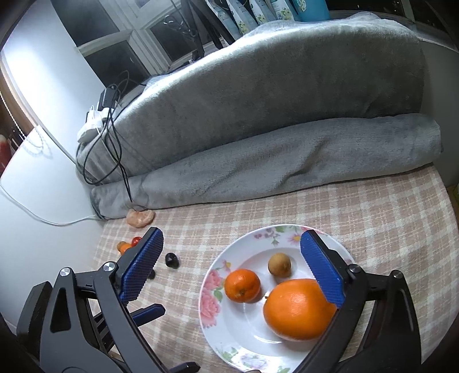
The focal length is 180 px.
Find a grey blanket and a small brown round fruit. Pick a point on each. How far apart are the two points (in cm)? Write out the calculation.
Grey blanket: pixel (297, 157), depth ≈ 22.3 cm
Small brown round fruit: pixel (279, 264), depth ≈ 16.6 cm
Offset in the image plane ≈ 12.6 cm
Depth offset = 22.3 - 16.6 = 5.7 cm
Distance = √(offset in the image plane² + depth offset²) = √(12.6² + 5.7²) = 13.8 cm
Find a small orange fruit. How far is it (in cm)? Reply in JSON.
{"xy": [243, 286], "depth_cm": 16.0}
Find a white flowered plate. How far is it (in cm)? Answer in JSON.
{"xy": [236, 330], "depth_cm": 14.9}
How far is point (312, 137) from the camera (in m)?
0.206
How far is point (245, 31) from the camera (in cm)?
40.0
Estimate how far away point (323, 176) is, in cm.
22.1
